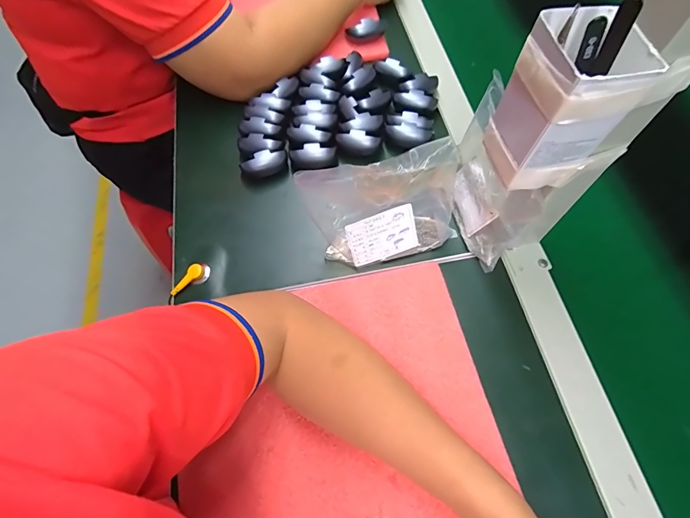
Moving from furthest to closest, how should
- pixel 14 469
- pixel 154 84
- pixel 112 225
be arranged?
pixel 112 225
pixel 154 84
pixel 14 469

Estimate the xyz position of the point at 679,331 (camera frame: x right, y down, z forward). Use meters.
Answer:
(0.390, 0.084, 0.438)

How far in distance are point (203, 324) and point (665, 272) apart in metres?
0.535

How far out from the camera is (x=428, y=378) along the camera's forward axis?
1.122 ft

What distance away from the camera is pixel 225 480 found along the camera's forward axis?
0.311m

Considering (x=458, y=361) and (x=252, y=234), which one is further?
(x=252, y=234)

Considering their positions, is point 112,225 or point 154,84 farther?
point 112,225

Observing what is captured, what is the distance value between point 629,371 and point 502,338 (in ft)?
0.780

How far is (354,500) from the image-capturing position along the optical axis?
1.002 ft

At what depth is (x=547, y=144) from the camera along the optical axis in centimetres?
24.5

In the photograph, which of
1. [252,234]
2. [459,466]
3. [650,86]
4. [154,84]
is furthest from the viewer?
[154,84]

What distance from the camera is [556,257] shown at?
568 millimetres

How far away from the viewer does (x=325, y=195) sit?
1.111 ft

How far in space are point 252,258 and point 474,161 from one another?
0.258 meters

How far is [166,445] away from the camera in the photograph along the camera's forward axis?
0.191 m

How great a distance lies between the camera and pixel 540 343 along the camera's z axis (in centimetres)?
35.9

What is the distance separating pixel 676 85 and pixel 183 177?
1.509 ft

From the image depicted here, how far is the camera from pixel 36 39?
487 millimetres

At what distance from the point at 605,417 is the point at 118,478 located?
1.202ft

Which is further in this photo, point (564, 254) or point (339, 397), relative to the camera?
point (564, 254)

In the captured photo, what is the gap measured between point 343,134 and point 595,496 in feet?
1.397

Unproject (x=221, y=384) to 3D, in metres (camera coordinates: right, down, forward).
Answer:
(-0.073, 0.074, 0.221)

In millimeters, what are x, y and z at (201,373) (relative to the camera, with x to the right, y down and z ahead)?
(-81, 64, 211)
